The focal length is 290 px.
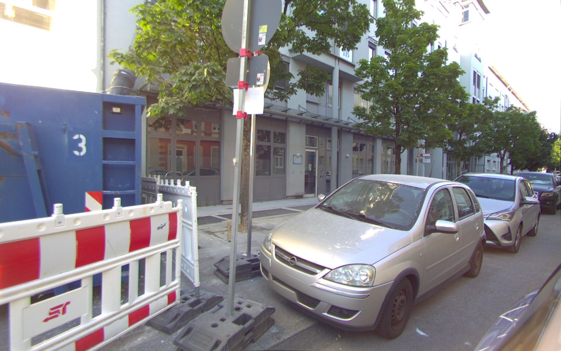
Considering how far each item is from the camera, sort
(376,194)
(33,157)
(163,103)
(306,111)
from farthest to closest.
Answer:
(306,111)
(163,103)
(376,194)
(33,157)

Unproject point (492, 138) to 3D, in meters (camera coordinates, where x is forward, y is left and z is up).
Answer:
(26.30, -19.56, 2.95)

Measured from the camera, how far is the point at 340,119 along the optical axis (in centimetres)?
1372

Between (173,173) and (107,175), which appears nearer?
(107,175)

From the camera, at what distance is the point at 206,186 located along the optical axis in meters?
10.4

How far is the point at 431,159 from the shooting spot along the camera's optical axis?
91.6ft

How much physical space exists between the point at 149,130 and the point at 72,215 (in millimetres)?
6700

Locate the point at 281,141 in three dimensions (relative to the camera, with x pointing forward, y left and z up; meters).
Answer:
(13.46, -0.23, 1.39)

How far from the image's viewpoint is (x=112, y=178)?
10.3ft

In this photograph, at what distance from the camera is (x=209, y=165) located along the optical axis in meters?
10.5

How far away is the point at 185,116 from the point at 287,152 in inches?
195

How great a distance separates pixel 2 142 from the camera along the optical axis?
2.40m

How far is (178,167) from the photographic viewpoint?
972cm

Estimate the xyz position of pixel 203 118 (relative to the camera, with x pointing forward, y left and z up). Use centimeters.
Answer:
(1027, 260, 184)

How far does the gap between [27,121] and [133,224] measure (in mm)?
4584

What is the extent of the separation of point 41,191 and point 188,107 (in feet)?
25.0

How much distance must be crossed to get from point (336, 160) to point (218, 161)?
241 inches

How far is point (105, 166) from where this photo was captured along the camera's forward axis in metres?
3.10

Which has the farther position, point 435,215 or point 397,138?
point 397,138

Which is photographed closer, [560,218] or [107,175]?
[107,175]

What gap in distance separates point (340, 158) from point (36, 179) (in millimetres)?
14402

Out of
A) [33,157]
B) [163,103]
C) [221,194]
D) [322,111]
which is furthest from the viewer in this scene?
[322,111]

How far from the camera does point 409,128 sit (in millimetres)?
9644
